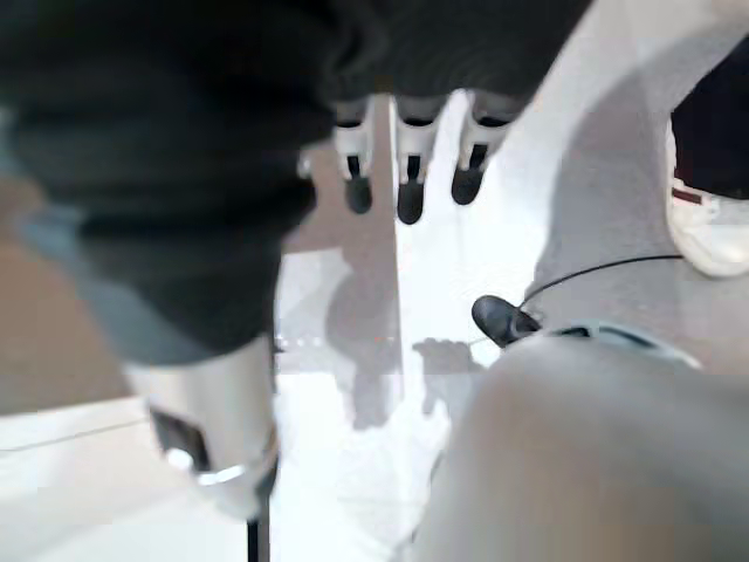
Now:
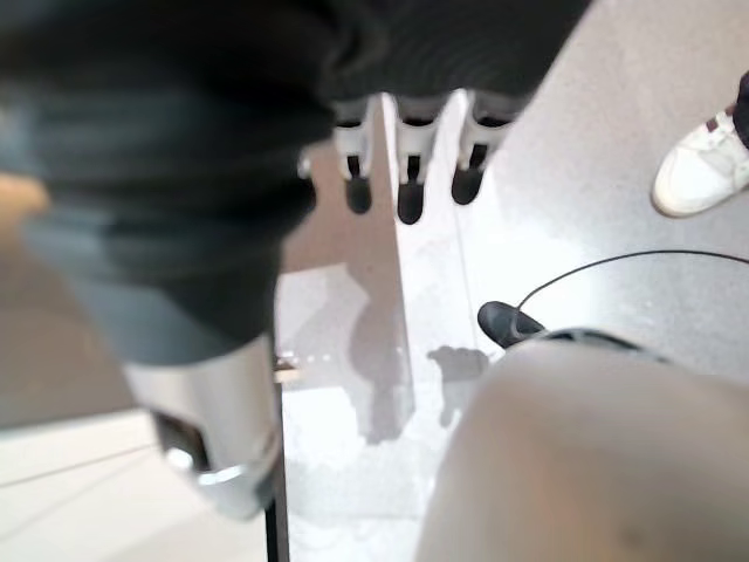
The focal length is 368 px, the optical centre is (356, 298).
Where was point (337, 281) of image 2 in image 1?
[333, 265]
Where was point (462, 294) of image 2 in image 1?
[459, 286]
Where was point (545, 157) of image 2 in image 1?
[552, 152]
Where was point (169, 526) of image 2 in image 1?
[149, 502]
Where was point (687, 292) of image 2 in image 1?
[682, 297]
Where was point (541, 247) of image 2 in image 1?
[540, 243]
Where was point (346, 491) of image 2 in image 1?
[330, 475]
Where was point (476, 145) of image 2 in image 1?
on the gripper
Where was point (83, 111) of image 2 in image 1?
on the gripper
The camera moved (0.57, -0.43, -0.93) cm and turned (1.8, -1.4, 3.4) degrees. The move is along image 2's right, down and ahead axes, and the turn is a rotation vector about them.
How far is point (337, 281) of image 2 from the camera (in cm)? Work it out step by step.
Same point in image 1: (333, 265)
Lens distortion: small
Corrected for the turn = (333, 265) rotated by (-1.8, 1.4, -3.4) degrees = (340, 278)
Parallax in x = 340 - 337 = 3 px, too small to triangulate
Depth by eye ≈ 68.6 cm
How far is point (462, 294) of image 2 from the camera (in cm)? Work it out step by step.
Same point in image 1: (459, 286)
Lens distortion: small
Corrected for the turn = (459, 286) rotated by (-1.8, 1.4, -3.4) degrees = (468, 291)
Parallax in x = 468 - 462 = 6 px, too small to triangulate
Depth by eye ≈ 61.1 cm
